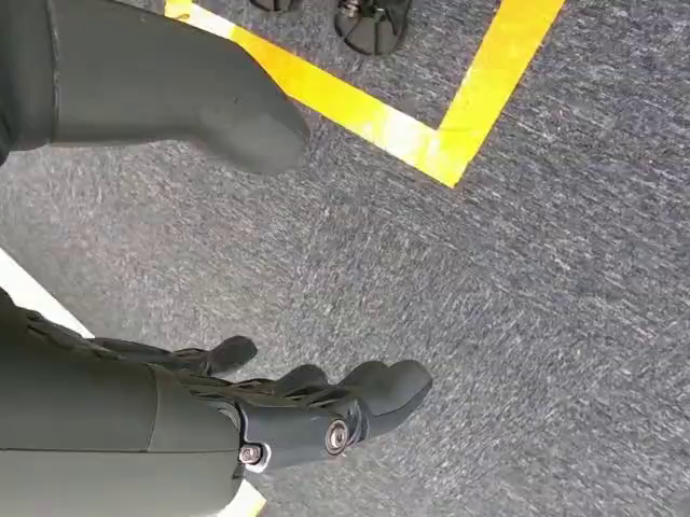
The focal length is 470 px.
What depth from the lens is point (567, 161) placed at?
0.53m

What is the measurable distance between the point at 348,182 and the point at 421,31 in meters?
0.21

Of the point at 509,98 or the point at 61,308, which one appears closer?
the point at 509,98

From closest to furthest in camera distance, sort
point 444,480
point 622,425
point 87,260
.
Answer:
point 622,425 → point 444,480 → point 87,260

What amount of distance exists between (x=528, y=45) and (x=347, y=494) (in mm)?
869

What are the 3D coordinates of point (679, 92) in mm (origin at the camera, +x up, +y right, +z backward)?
(156, 312, -465)

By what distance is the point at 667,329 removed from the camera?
55.3 cm

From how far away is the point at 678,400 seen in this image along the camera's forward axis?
0.58 m

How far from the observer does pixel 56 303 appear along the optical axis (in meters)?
1.34

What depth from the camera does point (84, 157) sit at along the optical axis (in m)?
0.97

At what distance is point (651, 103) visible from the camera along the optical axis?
18.81 inches

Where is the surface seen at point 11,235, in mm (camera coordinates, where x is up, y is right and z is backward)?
(70, -1011, -1318)

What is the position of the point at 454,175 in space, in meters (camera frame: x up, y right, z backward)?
(0.104, 0.134, -0.597)

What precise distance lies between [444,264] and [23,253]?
129.4 centimetres

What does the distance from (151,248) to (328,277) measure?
17.70 inches

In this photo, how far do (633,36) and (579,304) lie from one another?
293 millimetres

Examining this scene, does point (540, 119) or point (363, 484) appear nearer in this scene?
point (540, 119)

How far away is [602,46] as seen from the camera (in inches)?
18.79

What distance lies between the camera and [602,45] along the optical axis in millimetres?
477

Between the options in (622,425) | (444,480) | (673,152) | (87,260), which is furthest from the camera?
(87,260)

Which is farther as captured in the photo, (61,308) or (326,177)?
(61,308)

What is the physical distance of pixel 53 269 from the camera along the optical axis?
4.150 ft

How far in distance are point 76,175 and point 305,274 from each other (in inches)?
25.07
